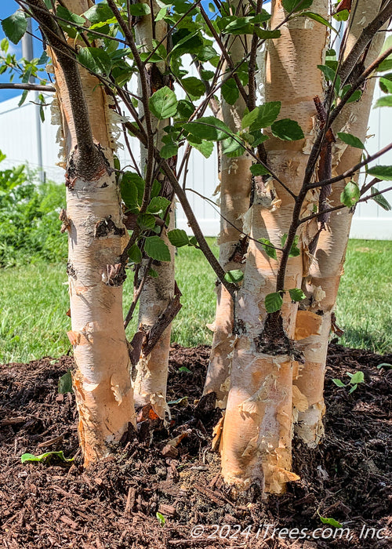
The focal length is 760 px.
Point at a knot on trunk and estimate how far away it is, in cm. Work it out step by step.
Position in the image: (86, 165)
Endpoints: (65, 176), (103, 154)
Size in the image = √((103 − 65)² + (176 − 154)²) = 44 px
Physical size ≈ 5.8 cm
Distance = focal length × physical size / size in the image = 760 × 5.8 / 44 = 100.2 cm
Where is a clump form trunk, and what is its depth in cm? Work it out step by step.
Position in the image: (229, 244)
Endpoints: (219, 404), (241, 40)
Size in the image = √((241 − 219)² + (404 − 40)²) = 365 px
Physical size ≈ 60.2 cm
Distance = focal length × physical size / size in the image = 760 × 60.2 / 365 = 125.3 cm
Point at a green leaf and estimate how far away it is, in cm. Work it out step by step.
Position in the image: (45, 457)
Endpoints: (20, 458), (72, 457)
Size in the image = √((72 − 20)² + (458 − 457)²) = 52 px
Physical size ≈ 7.5 cm
Distance = focal length × physical size / size in the image = 760 × 7.5 / 52 = 109.6 cm
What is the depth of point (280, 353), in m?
1.005
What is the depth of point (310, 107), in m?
0.979
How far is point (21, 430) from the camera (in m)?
1.205
